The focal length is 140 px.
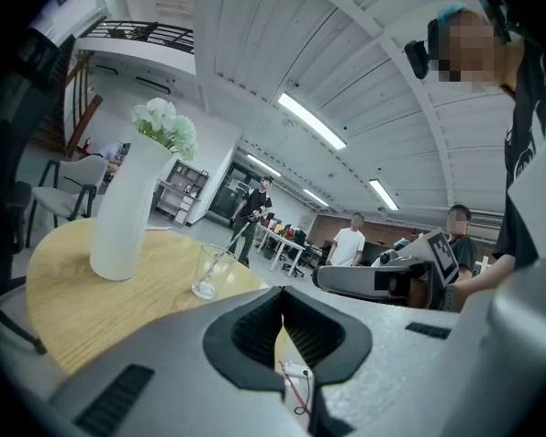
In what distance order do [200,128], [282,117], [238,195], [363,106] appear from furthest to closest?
[238,195] > [200,128] > [282,117] > [363,106]

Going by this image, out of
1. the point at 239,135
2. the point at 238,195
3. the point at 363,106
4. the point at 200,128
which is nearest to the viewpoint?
the point at 363,106

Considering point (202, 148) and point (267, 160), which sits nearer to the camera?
point (202, 148)

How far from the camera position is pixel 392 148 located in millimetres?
1738

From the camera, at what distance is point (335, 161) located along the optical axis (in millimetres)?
2950

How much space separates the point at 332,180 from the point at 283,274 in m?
3.04

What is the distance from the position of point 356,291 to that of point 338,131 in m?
2.82

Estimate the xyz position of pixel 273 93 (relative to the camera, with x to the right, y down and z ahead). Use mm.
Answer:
(-8, -2168, 1921)

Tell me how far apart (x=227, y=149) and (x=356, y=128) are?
2989 mm

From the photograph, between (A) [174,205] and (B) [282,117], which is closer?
(B) [282,117]

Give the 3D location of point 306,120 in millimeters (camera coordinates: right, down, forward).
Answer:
(483, -1437, 1753)

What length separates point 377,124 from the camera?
153.1 cm

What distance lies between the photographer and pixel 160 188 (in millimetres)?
2684

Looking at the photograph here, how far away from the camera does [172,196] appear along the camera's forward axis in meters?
2.97

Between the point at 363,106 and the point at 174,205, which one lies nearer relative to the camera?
the point at 363,106

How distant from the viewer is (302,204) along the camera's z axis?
541.7 centimetres

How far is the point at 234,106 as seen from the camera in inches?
104.28

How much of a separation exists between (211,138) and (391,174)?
429.5cm

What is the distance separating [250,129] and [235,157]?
1.98 m

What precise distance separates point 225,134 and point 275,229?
2844 mm

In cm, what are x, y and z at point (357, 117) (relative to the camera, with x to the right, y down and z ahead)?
(127.6, -155.4, 164.2)

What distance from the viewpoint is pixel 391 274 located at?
0.11 m

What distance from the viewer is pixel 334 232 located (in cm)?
515.3
